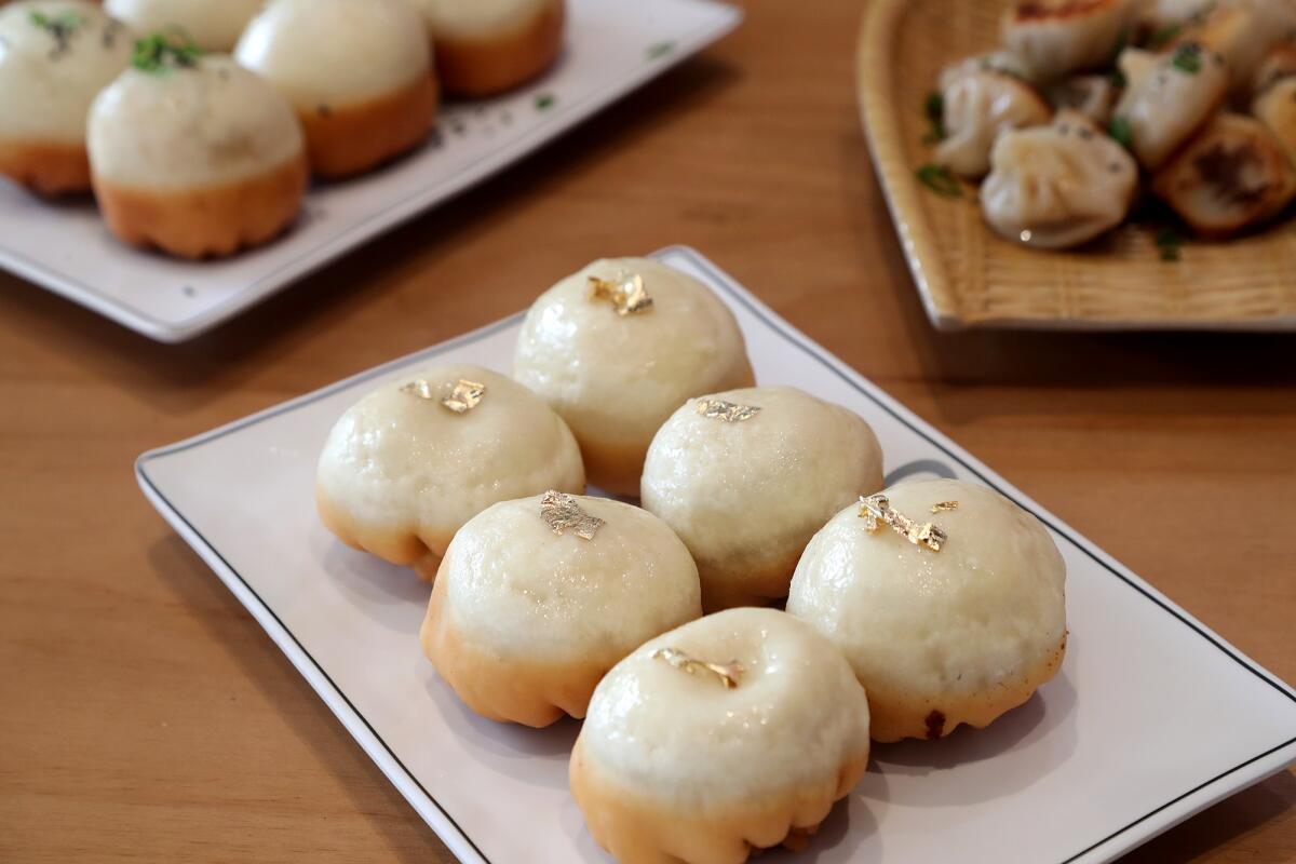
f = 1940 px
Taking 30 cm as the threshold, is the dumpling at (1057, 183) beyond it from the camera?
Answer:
yes
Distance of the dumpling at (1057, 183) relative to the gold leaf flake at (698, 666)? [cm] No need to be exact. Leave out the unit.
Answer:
23
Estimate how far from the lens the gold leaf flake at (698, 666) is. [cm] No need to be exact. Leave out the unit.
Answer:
39
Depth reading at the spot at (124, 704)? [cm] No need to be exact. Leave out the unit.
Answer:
45
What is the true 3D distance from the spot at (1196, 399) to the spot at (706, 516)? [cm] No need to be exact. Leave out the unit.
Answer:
17
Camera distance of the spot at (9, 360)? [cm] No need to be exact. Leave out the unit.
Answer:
55
